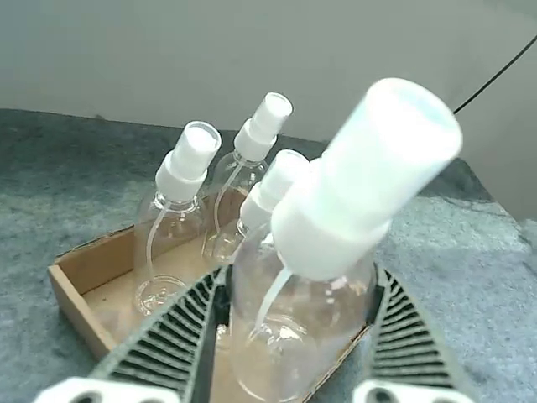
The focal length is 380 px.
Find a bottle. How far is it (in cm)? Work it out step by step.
Location: (174, 217)
Opposite edges: (140, 205), (205, 231)
Span in the image = sqrt((205 - 140)**2 + (231 - 205)**2) = 70 px
Physical span ~ 3.8 cm
Depth = focal length * physical span / span in the image = 380 * 3.8 / 70 = 20.6 cm
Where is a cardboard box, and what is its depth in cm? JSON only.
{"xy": [92, 280], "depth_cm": 25.0}
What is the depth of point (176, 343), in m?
0.083
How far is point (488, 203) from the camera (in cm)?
49.2
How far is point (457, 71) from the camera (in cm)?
46.2
